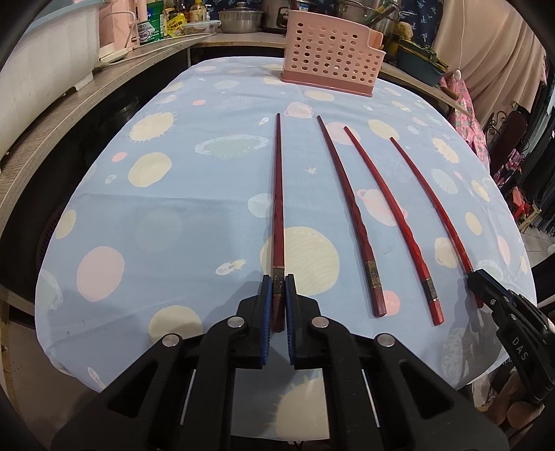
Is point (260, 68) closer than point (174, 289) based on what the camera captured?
No

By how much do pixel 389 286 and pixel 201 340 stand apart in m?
0.128

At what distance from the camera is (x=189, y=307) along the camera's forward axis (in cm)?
11.5

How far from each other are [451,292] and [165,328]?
0.220m

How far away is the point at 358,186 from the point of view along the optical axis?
0.610 feet

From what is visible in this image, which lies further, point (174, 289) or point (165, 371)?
point (174, 289)

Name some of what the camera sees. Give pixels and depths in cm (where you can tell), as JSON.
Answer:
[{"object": "blue patterned tablecloth", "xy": [173, 215], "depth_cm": 14.9}, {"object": "wooden counter", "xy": [69, 115]}, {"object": "pink perforated utensil holder", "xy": [331, 57], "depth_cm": 27.8}]

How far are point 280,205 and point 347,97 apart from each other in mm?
281

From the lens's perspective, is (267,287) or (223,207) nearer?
(267,287)

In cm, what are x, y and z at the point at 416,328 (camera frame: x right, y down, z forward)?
(10.0, 7.5, 11.7)

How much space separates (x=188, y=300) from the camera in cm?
11.7

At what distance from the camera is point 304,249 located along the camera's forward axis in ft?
0.477

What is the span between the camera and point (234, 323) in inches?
2.84

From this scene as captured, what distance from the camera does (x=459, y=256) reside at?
15.5 centimetres

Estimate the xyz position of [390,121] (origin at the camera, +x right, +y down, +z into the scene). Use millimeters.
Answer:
(182, -167, 282)

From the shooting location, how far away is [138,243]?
13.3cm

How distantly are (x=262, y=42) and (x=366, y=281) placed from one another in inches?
26.64

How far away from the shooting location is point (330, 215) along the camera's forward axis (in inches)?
6.44
